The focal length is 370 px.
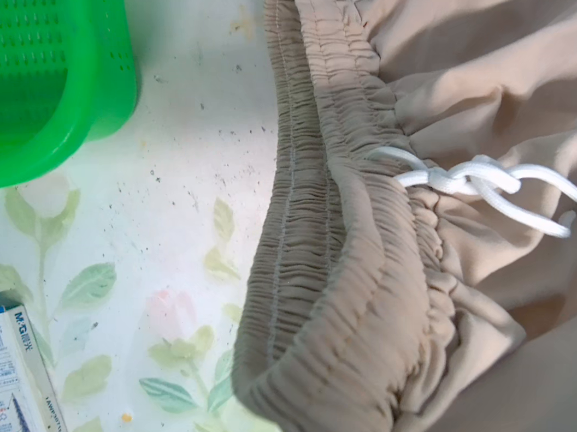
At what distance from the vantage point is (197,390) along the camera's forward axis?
316 millimetres

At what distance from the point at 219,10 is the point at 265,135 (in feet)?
0.287

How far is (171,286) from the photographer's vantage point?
313 mm

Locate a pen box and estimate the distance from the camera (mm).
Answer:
[18,419], 331 mm

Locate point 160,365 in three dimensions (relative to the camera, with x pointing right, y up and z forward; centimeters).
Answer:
(-9.8, -11.3, 32.0)

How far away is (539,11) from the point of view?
215 mm

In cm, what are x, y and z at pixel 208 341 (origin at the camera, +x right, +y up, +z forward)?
(-6.0, -9.5, 31.1)

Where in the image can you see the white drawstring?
(478, 180)

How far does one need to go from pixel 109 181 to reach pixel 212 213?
8.0 cm

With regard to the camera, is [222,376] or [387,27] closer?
[387,27]

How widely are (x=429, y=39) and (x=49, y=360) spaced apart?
36.9cm

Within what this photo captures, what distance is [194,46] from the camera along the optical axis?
29.3 centimetres

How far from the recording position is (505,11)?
8.73 inches

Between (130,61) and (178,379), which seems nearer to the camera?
(130,61)

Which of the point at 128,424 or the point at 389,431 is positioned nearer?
the point at 389,431

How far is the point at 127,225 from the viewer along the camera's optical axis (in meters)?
0.315

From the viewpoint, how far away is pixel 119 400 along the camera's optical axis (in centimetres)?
33.0

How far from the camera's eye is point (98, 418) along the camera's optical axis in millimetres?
335

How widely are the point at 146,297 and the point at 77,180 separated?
97 millimetres

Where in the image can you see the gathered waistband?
(336, 249)
